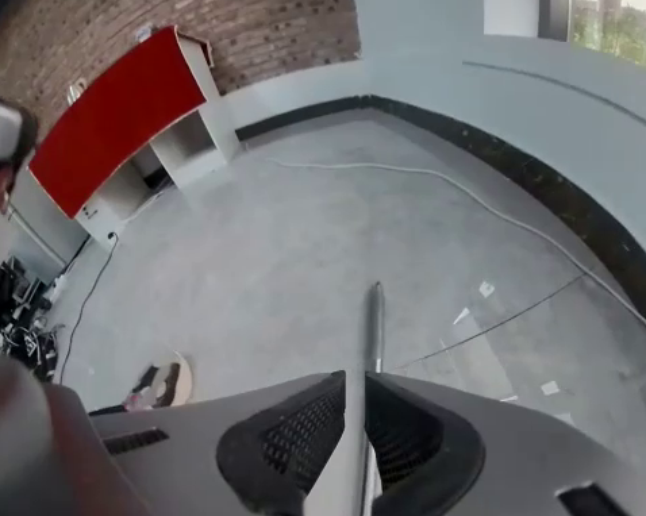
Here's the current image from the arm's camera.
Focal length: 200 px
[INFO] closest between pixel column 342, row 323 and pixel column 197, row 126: pixel column 342, row 323
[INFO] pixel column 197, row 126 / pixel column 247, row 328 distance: 141.8cm
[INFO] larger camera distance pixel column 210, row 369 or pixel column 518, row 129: pixel column 518, row 129
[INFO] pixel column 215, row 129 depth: 94.9cm
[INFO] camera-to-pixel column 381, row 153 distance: 64.9cm
